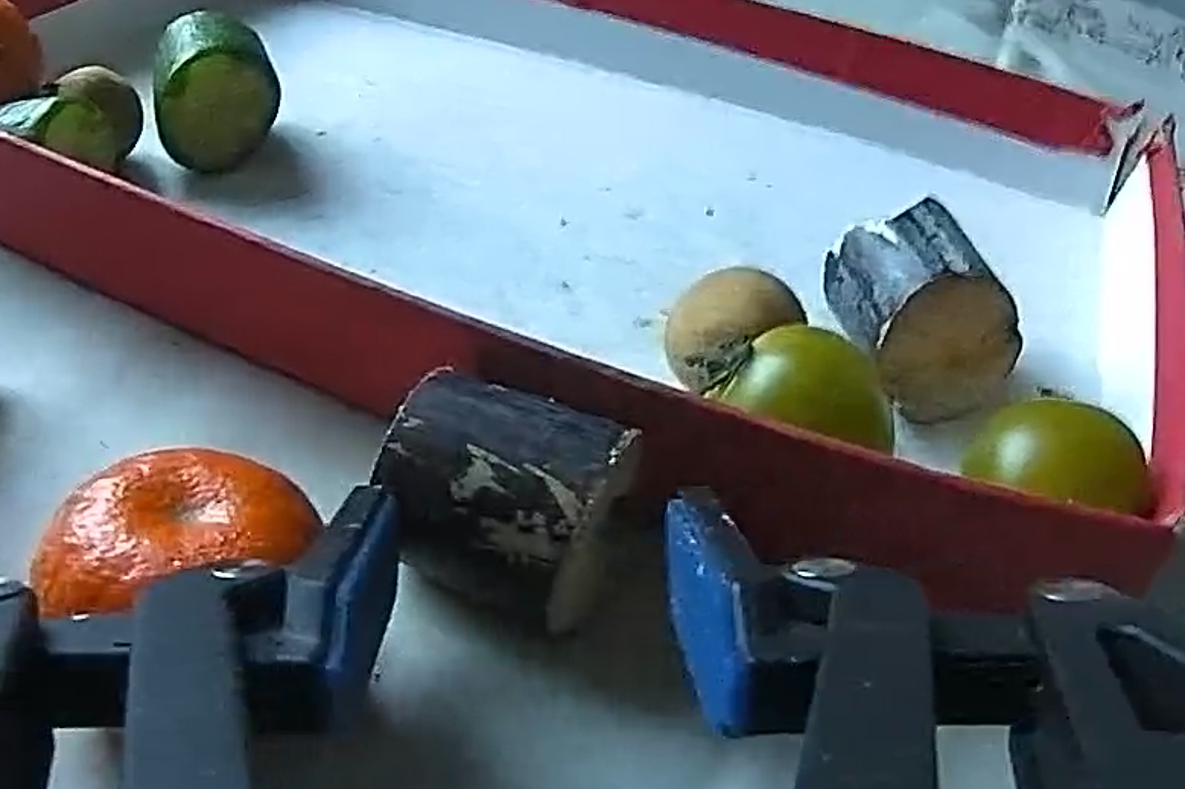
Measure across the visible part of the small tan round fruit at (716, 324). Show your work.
Physical size ≈ 2.7 cm
Opposite edges: (667, 360), (781, 279)
Size in pixels = √((781 − 667)² + (360 − 279)²) = 140 px
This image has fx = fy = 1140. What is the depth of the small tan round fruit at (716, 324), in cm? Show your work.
Depth = focal length × physical size / size in pixels = 1140 × 2.7 / 140 = 22.0 cm
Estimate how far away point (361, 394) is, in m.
0.21
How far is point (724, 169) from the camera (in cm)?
31.3
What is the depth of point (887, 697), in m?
0.07
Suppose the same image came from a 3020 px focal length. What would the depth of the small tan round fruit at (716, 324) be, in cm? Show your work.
Depth = focal length × physical size / size in pixels = 3020 × 2.7 / 140 = 58.2 cm
